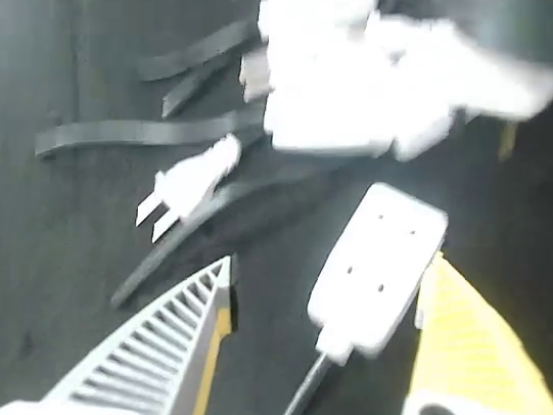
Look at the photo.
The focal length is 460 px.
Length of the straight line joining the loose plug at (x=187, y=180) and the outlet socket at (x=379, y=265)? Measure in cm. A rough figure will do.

9

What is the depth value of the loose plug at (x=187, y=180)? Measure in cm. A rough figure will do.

20

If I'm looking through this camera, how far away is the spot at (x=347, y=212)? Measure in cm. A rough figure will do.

19

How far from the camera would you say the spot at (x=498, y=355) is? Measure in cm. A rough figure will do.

9

